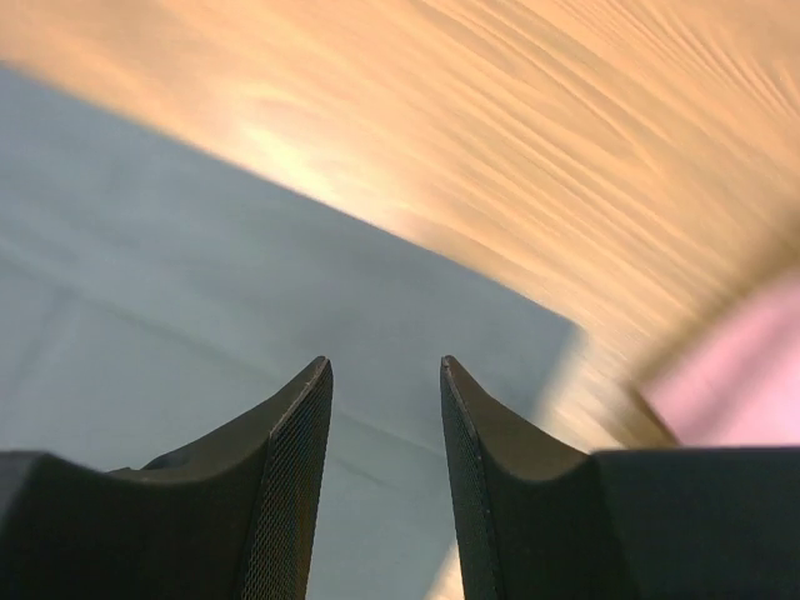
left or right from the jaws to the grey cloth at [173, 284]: left
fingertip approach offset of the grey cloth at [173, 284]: 10.7 centimeters
